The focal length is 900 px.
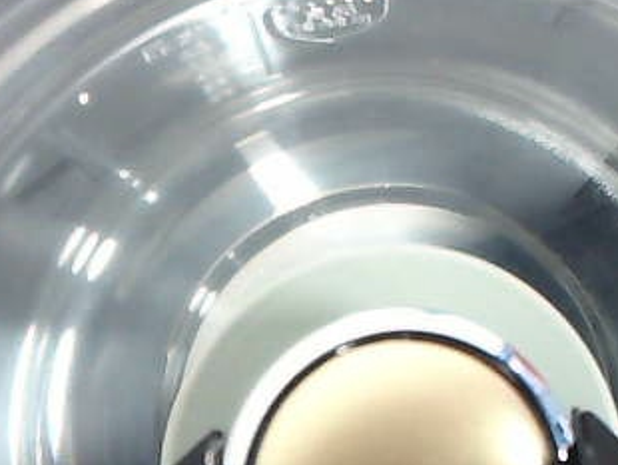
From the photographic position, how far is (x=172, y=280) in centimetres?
25.6

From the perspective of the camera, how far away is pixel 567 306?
0.799 feet

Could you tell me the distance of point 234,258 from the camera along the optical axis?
0.779 feet

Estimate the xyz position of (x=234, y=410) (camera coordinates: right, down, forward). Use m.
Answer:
(-0.011, 0.027, 0.142)

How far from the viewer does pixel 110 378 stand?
260 mm

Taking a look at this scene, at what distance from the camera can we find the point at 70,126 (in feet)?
0.656

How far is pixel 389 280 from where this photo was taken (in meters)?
0.158

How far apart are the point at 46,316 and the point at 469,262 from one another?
4.58 inches

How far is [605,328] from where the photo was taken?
0.813ft

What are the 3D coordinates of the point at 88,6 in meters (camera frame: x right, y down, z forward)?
(-0.043, -0.045, 0.187)

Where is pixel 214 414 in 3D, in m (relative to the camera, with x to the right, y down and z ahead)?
(-0.015, 0.028, 0.144)

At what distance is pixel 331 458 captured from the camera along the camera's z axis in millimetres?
112

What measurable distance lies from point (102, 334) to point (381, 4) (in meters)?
0.119

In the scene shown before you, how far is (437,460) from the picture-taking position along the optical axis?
111 millimetres
